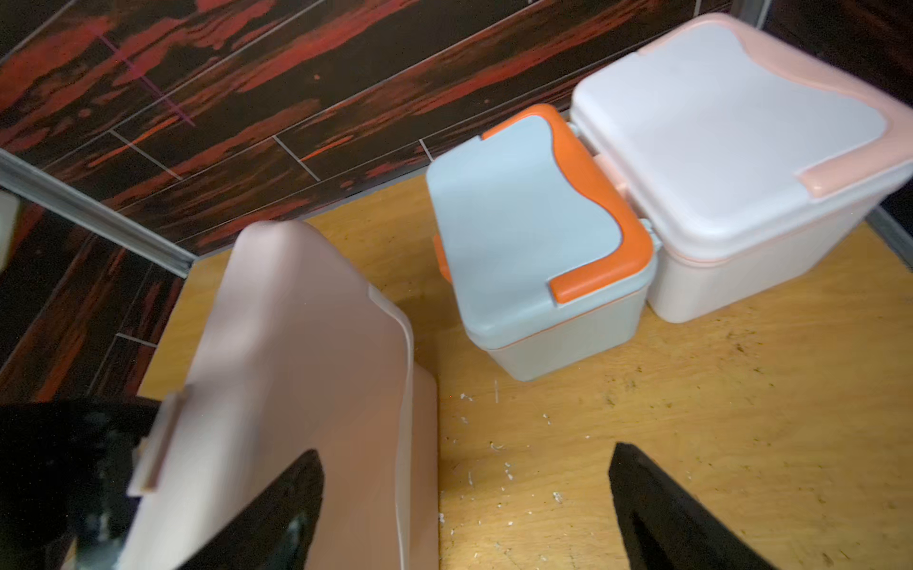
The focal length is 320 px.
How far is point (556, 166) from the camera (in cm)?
27.6
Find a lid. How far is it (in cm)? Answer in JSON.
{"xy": [547, 242], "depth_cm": 24.4}
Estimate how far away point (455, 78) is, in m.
0.501
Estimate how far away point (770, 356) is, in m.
0.291
